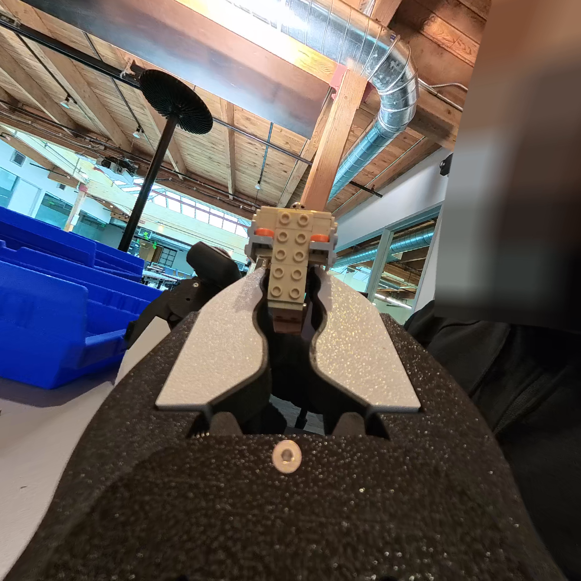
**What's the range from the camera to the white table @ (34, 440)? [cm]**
17.1

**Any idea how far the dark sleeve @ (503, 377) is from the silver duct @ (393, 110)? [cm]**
221.5

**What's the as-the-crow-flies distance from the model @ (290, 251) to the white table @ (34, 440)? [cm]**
22.7

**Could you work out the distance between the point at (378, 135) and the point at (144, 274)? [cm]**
420.7

